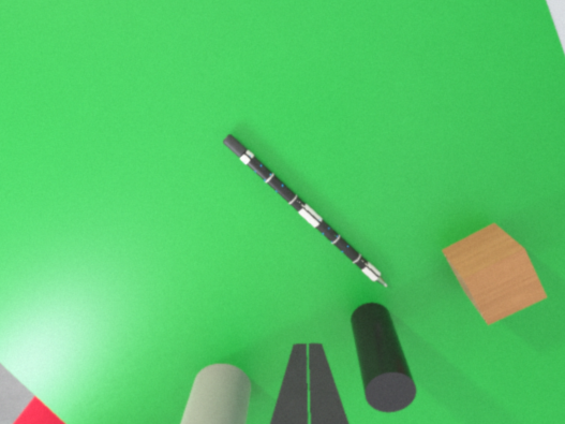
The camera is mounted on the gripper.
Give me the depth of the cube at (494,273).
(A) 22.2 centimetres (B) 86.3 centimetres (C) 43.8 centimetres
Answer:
A
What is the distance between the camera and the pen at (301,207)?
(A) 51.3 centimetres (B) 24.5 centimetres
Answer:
B
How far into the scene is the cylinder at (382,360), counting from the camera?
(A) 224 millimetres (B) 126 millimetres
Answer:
A
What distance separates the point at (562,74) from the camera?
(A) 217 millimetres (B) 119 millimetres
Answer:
A
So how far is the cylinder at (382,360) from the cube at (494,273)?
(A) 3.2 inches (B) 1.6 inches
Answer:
A
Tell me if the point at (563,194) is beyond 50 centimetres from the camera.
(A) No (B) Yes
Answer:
A
